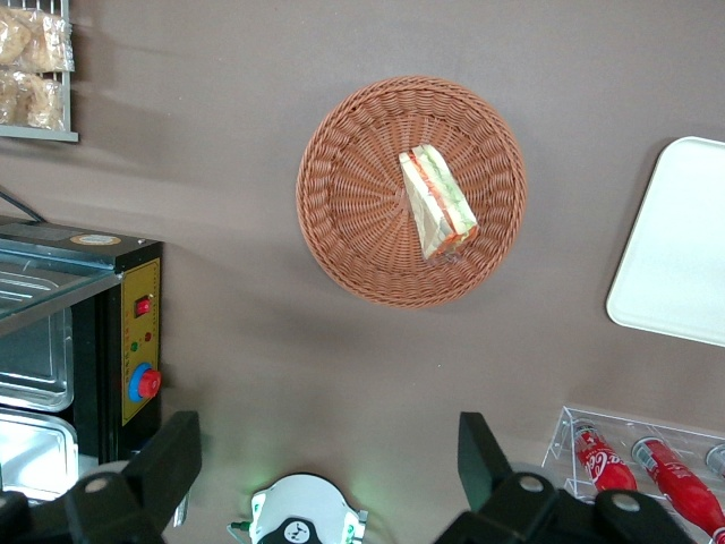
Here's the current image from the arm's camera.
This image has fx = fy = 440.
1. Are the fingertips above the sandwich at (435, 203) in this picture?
No.
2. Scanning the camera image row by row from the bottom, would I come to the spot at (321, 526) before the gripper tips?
Yes.
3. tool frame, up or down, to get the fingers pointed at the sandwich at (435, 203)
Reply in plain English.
For pointing at the sandwich at (435, 203), the required vertical shift in the gripper frame is up.
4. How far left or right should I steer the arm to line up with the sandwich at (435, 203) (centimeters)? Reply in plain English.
The sideways correction needed to align the end effector with the sandwich at (435, 203) is 9.7 cm to the right.
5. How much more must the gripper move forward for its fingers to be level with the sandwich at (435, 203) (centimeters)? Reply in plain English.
For the fingertips to be even with the sandwich at (435, 203), the arm must advance 37.1 cm.
